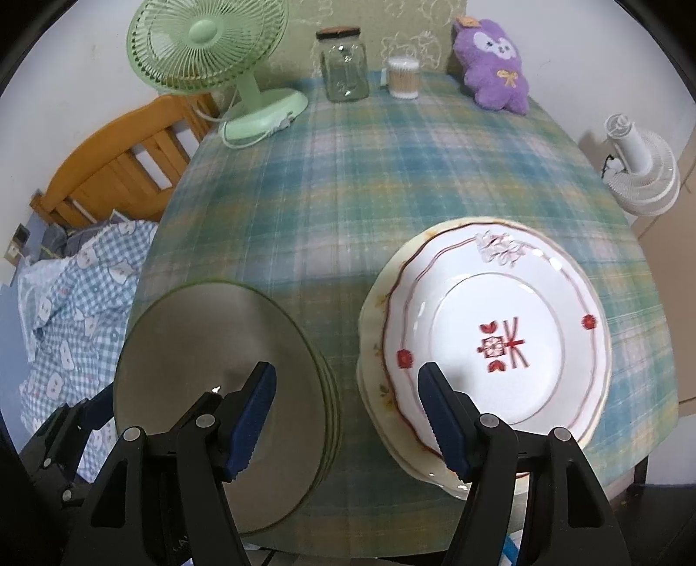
From the lens, the point at [333, 486] is about 6.5 inches away.
Between the point at [360, 447] and the point at [292, 259], the lens is nearest to the point at [360, 447].
The point at [341, 171] and the point at [292, 259] are 5.1 inches apart.
